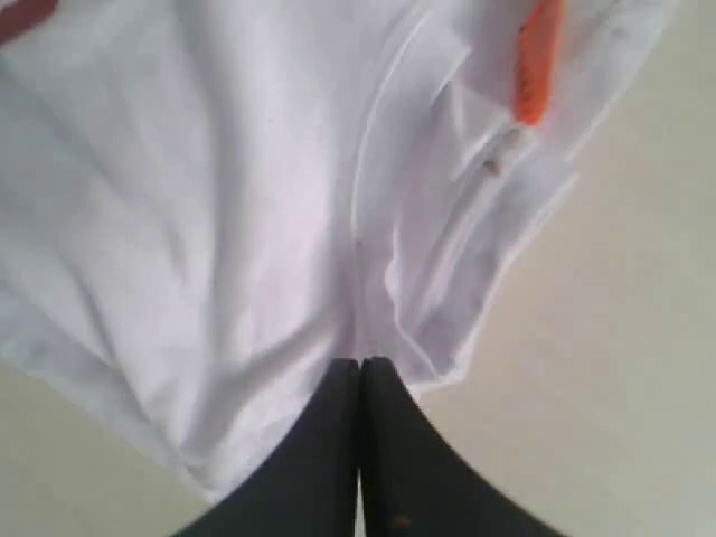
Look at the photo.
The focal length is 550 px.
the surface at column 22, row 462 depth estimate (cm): 22
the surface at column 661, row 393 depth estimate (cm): 21
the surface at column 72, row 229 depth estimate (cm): 19
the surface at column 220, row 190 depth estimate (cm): 20
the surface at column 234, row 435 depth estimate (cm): 19
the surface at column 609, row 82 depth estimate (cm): 19
